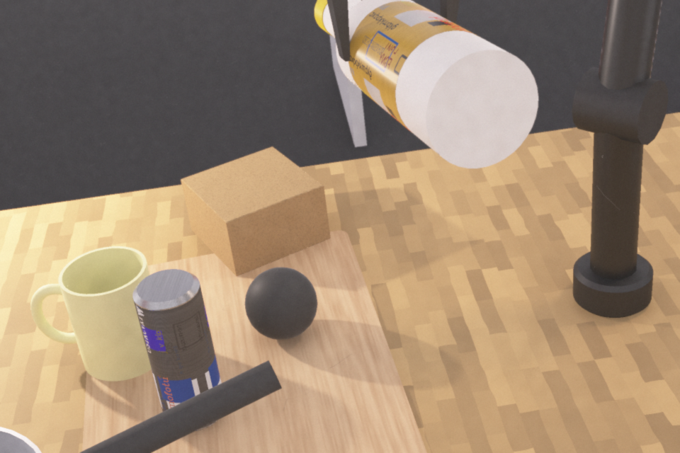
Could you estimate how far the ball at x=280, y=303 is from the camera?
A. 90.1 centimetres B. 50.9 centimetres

A

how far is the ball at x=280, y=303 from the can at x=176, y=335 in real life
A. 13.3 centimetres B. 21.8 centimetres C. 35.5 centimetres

A

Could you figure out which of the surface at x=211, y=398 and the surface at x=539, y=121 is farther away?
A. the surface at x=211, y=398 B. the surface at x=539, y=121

B

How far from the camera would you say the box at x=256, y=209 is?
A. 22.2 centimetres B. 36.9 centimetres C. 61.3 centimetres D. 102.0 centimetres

D

